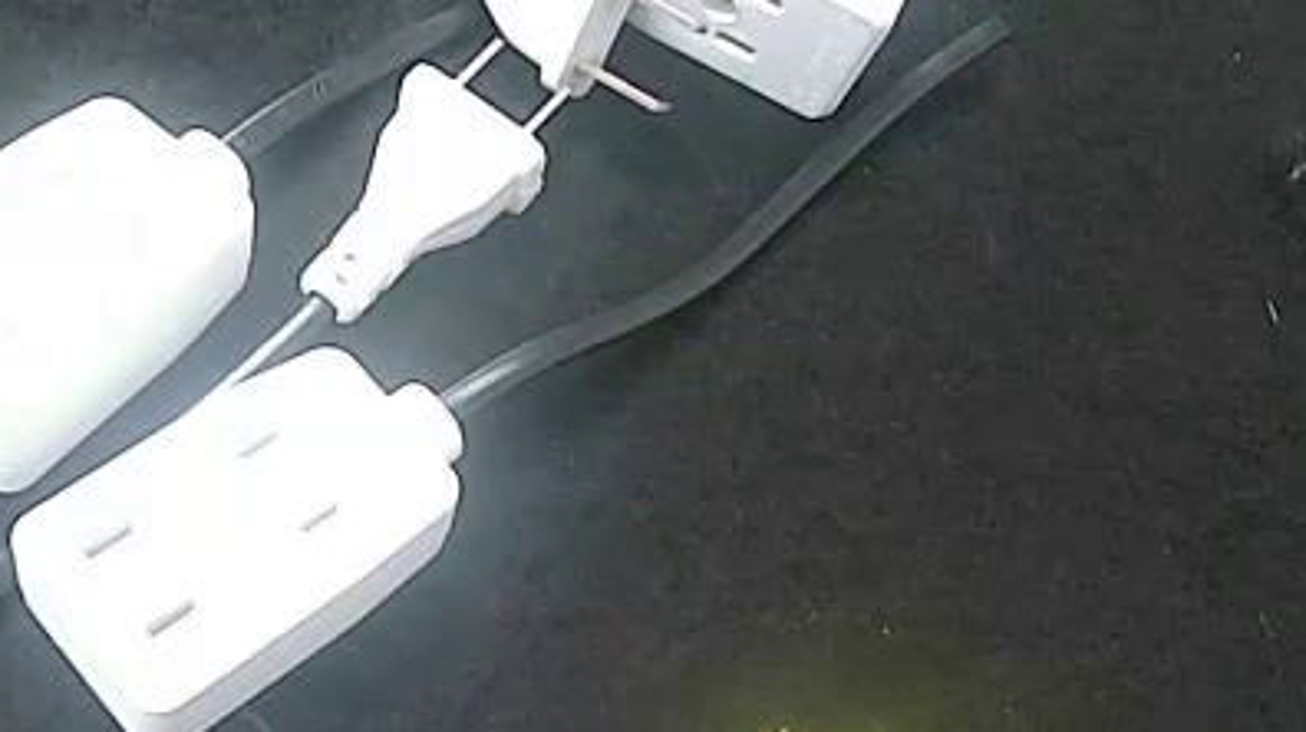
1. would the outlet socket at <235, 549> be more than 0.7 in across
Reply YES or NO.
YES.
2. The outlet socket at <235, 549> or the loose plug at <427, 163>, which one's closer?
The outlet socket.
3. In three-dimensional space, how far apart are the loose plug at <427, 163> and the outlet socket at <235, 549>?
Approx. 6.9 cm.
